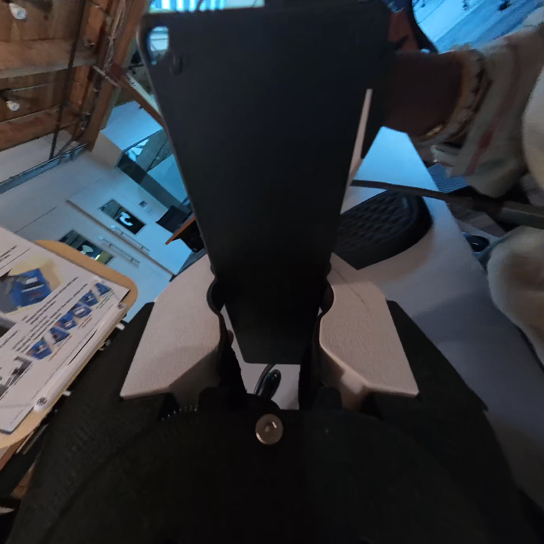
**Range to the long black USB hub at 265,161? A rough figure will do.**
~59 mm.

**Range to the point at 395,109? A rough figure will do.**
~193 mm.

**Range to the point at 187,367? A rough figure will do.**
~66 mm.

**Range to the point at 525,12? A rough figure will do.**
~1839 mm.

